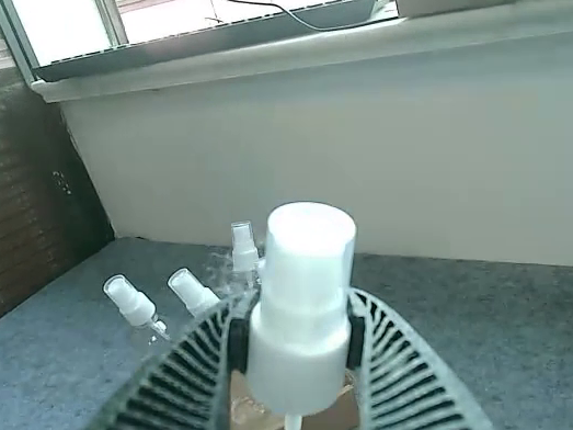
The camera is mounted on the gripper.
**More than 10 in between the camera and the point at 23,109? Write 1 for yes and 0 for no.**
1

**Work out how far the point at 96,210 is from the camera's viewpoint.**
Approximately 32.4 in.

**distance camera the point at 379,78**
Approximately 19.1 in.

**how far between the point at 476,422 and the point at 155,365**
Approximately 2.3 in.

**For my depth test, please say which of the point at 476,422 and the point at 530,77 is the farther object.**
The point at 530,77.

**Distance of the point at 155,365 from the lens?**
Approximately 3.8 in.

